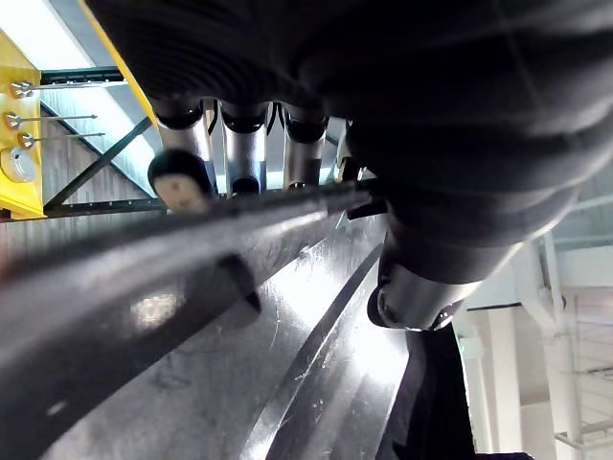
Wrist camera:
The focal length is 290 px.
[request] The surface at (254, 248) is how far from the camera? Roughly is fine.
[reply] Approximately 4 in.
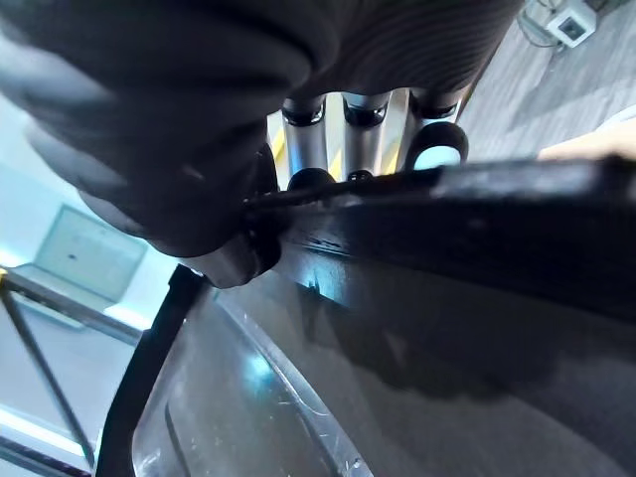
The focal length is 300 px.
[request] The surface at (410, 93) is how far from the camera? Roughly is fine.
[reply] Approximately 4 in.
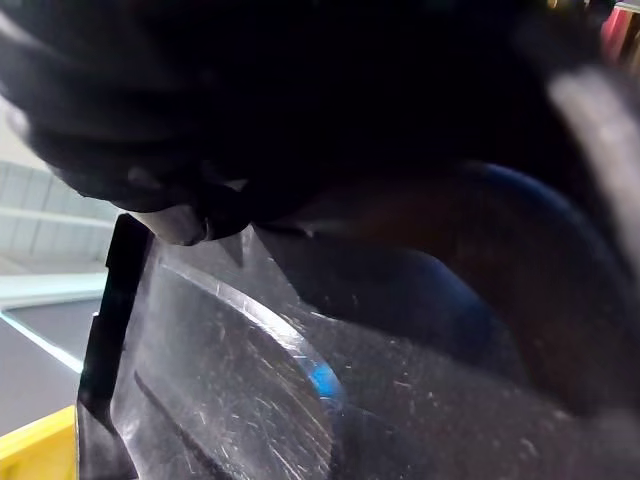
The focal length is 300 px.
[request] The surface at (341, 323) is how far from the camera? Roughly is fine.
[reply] Approximately 3 in.
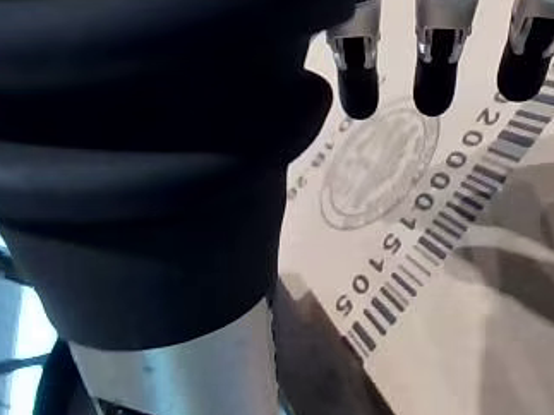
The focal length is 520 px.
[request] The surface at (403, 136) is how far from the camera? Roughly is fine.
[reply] Approximately 8 in.
